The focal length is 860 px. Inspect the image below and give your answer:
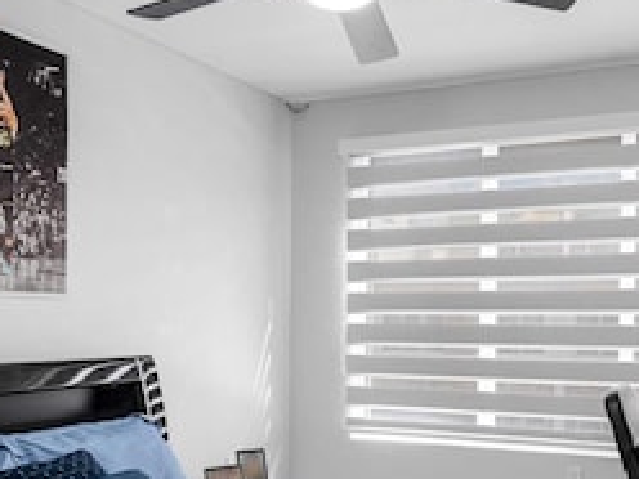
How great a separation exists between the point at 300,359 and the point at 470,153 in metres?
1.50

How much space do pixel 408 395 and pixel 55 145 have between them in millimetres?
2188

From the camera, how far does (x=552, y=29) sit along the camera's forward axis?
370cm

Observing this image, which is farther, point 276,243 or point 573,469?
point 276,243

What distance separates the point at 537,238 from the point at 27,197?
2.36m

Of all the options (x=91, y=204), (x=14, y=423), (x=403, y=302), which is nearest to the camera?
(x=14, y=423)

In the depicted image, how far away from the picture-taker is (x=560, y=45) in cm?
389

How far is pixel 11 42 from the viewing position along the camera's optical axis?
11.3 ft

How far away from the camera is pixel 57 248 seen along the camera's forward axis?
3574 mm

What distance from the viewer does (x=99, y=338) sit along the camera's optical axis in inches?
147

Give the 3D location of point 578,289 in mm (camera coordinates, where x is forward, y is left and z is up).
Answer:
(4174, -1296, -250)

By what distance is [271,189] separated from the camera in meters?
4.87

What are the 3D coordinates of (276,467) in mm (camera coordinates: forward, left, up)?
(4828, 225, -1281)

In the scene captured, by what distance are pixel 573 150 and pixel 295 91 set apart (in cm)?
154

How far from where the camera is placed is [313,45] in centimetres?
404

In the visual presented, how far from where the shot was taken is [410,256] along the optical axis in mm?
4668

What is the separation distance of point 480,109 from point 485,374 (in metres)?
1.38

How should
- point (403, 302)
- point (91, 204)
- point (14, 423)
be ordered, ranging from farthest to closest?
1. point (403, 302)
2. point (91, 204)
3. point (14, 423)

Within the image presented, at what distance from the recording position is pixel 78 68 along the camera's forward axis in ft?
12.2

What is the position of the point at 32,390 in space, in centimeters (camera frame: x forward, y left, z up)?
(325, 102, -55)

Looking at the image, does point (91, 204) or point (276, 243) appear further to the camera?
point (276, 243)

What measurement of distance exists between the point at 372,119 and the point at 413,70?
1.70 feet

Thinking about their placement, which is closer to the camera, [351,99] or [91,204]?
[91,204]
